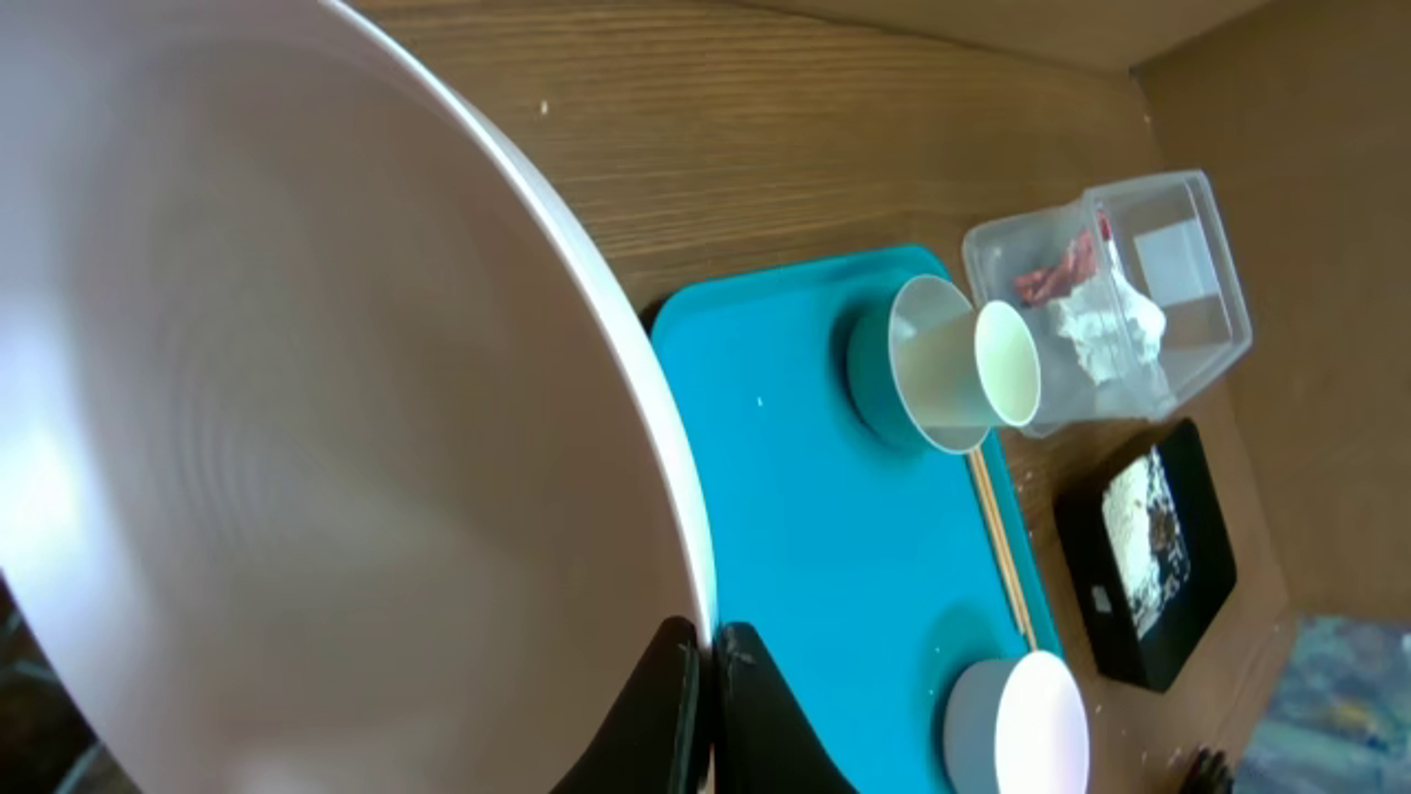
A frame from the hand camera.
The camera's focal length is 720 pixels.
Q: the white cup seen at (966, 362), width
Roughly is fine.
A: 91 millimetres
